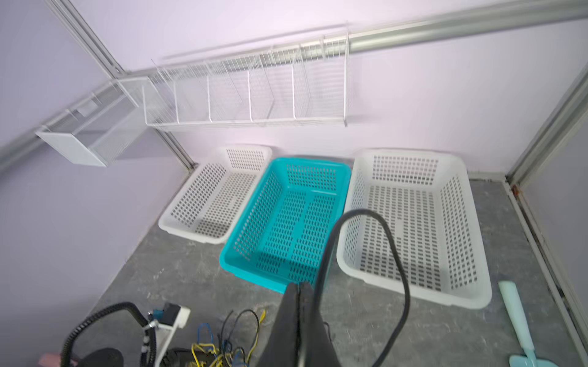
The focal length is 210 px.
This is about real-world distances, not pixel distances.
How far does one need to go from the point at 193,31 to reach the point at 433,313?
84.3 centimetres

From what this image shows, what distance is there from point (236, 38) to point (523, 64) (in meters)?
0.64

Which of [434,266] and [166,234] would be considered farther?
[166,234]

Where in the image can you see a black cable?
(364, 213)

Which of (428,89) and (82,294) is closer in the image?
(428,89)

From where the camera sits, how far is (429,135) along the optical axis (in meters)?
0.59

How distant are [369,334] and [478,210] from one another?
1.337 feet

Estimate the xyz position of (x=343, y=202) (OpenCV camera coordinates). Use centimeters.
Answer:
(11.6, 6.2, 52.0)

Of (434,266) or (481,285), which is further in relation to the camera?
(434,266)

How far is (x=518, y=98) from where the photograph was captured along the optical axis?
46.6cm

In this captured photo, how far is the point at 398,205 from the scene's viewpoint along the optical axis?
1.934 ft

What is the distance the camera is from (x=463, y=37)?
41.4cm

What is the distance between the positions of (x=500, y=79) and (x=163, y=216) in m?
0.92

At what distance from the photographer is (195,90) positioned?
66.2 cm

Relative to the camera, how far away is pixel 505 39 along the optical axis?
15.71 inches

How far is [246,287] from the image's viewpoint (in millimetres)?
543

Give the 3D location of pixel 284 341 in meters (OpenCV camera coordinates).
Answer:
(-0.004, 0.047, 0.063)

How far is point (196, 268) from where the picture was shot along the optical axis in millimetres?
612
